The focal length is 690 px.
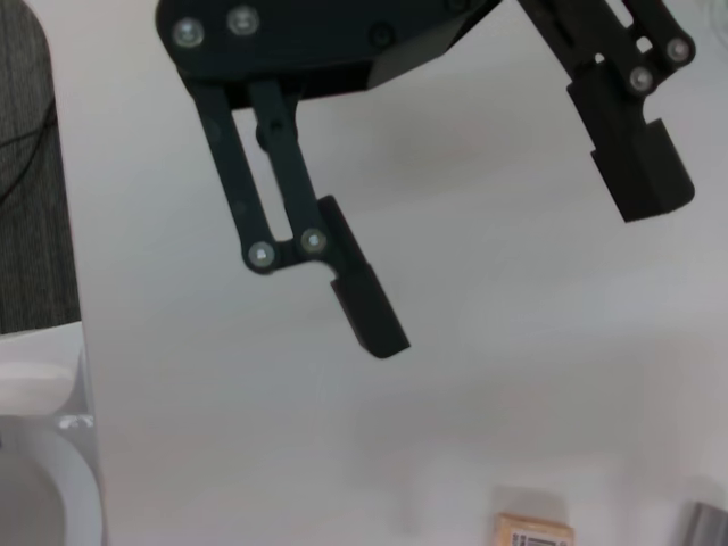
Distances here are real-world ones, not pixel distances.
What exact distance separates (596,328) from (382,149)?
0.094 meters

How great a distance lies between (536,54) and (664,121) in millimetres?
50

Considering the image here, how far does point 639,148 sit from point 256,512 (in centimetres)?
15.5

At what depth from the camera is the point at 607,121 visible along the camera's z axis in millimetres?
162

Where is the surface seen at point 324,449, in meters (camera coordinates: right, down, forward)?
(-0.015, 0.056, 0.221)

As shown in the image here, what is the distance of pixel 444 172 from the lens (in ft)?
0.782

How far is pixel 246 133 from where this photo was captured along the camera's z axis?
0.249m

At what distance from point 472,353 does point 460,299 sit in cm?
1.8

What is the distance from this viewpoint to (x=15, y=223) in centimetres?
108.2

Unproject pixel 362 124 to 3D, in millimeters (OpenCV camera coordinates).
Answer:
(-3, -54, 245)

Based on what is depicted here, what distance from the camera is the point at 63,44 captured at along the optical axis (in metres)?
0.263

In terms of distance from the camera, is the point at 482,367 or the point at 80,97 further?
the point at 80,97

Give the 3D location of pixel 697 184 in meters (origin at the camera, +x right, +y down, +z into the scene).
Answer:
(0.108, -0.030, 0.230)

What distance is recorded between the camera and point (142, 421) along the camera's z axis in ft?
0.750

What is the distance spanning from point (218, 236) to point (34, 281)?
93.9cm

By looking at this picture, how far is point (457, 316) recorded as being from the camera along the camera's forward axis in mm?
227

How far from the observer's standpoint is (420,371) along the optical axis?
0.224m

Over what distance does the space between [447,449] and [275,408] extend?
0.057m

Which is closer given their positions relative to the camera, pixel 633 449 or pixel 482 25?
pixel 633 449

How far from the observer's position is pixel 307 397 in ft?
0.739
